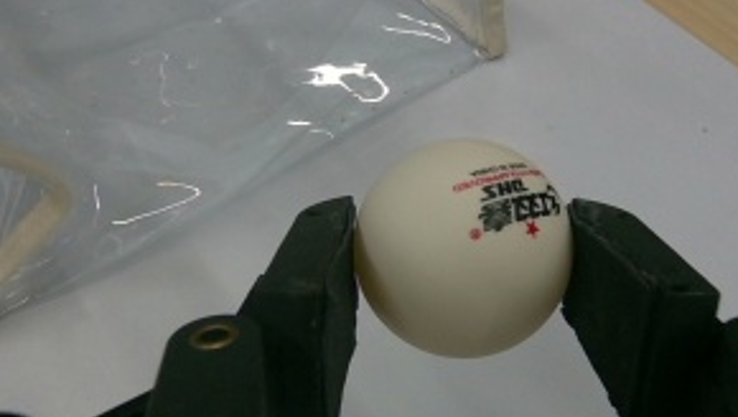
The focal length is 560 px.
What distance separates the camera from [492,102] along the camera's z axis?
0.823ft

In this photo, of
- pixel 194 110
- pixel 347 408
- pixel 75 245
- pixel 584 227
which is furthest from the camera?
pixel 194 110

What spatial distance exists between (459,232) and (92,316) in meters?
0.17

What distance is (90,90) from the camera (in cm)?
25.7

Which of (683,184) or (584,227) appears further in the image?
(683,184)

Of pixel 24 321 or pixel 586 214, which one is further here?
pixel 24 321

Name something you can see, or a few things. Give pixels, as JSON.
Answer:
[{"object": "carry handle", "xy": [13, 212]}]

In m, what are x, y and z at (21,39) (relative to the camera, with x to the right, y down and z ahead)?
(-0.163, -0.080, 0.274)

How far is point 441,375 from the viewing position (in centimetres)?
18.7

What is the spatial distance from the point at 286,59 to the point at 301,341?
8.46 inches

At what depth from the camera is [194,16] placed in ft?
0.92

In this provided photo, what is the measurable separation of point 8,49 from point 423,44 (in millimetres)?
193

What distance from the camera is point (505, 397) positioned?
0.18m

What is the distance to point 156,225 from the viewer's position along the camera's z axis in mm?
220

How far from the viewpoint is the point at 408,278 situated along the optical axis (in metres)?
0.08

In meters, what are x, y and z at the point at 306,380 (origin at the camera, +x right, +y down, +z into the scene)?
(-0.008, 0.022, 0.072)

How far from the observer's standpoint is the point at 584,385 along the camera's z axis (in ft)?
0.60

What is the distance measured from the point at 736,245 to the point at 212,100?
230mm
